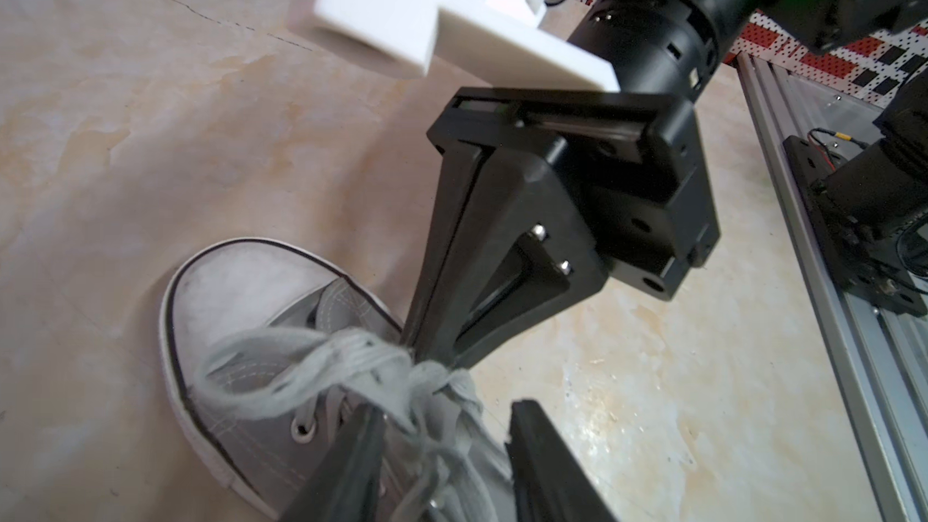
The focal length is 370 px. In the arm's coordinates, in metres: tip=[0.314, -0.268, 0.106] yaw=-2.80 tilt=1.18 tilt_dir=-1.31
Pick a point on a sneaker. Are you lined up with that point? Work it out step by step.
Sneaker: at (285, 298)
Where the gripper would land if lowered straight down: (403, 477)
Error right in the picture ~ -0.060 m
Error up in the picture ~ 0.055 m
Picture right, in the arm's axes = (cos(yaw), sin(yaw)) = (cos(-2.80), sin(-2.80)) = (-0.942, -0.335)
Picture up, in the arm's axes = (-sin(yaw), cos(yaw)) = (0.335, -0.942)
Move = error right * picture right + error up * picture up = -0.060 * (-0.942, -0.335) + 0.055 * (0.335, -0.942) = (0.075, -0.032) m
New position = tip + move = (0.314, -0.268) + (0.075, -0.032) = (0.389, -0.300) m
Distance to move = sqrt(0.075**2 + (-0.032)**2) = 0.082 m
Lined up (within 0.02 m)? 0.082 >= 0.02, so no
